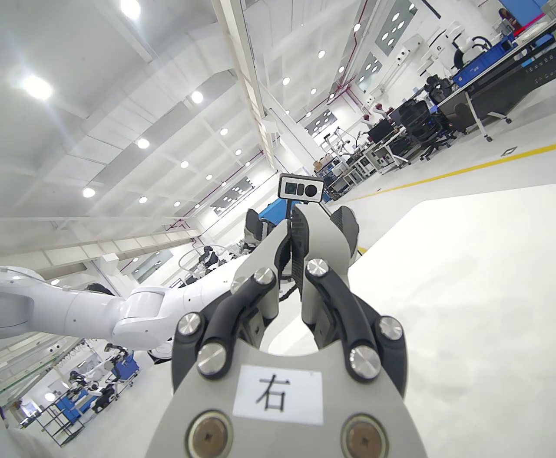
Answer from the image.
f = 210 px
The camera sees the spot at pixel (463, 37) at a depth of 269cm.
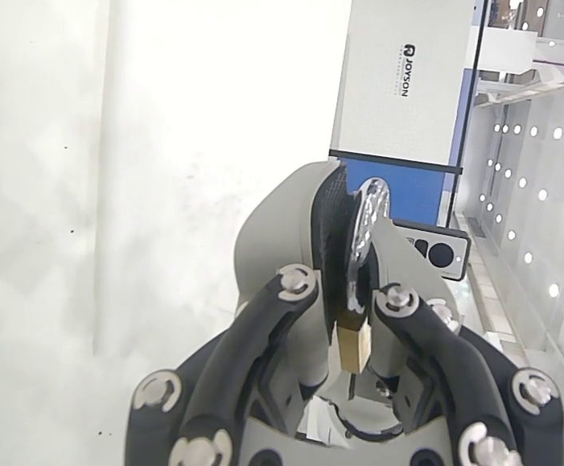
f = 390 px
The camera sees the spot at pixel (4, 99) at a depth of 16cm.
